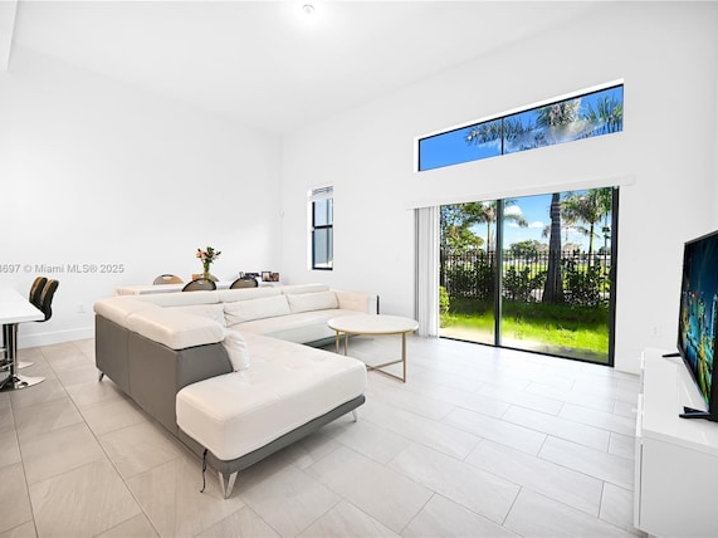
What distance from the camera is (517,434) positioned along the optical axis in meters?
2.14

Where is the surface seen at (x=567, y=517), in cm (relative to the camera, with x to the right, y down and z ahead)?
(92, 109, 145)

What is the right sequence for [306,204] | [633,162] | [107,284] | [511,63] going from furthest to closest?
[306,204], [107,284], [511,63], [633,162]

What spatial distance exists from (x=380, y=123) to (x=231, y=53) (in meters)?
2.25

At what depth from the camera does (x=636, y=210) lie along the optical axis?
10.4ft

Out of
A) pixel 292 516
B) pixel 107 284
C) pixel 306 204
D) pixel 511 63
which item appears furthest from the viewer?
pixel 306 204

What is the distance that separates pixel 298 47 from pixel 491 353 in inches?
170

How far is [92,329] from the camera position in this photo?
4.72 meters

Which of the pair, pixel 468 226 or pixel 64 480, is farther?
pixel 468 226

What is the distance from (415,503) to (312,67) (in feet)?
16.0

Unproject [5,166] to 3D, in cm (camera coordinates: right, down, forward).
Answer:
(-421, -122, 408)

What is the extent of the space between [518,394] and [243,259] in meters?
5.29

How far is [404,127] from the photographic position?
5016 mm

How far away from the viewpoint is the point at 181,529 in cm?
139

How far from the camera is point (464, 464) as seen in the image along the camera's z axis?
183 centimetres

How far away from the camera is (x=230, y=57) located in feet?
14.0

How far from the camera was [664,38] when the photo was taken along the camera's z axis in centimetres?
302

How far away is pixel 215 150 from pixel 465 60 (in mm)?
4340

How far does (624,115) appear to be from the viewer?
3.22m

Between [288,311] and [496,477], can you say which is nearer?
[496,477]

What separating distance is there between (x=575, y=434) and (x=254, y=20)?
15.4 feet

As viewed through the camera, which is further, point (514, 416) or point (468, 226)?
point (468, 226)

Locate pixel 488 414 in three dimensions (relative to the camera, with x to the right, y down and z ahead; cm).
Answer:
(94, 105, 241)
